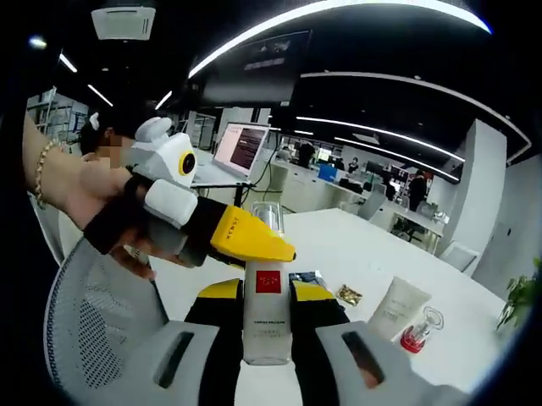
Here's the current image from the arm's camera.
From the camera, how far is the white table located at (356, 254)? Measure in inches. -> 23.6 inches
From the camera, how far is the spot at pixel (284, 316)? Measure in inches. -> 3.5 inches
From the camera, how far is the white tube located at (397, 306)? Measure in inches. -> 5.7 inches
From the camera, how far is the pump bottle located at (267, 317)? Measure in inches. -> 3.4 inches
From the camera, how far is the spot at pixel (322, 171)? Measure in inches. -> 114.3 inches
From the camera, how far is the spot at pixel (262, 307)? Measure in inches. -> 3.6 inches
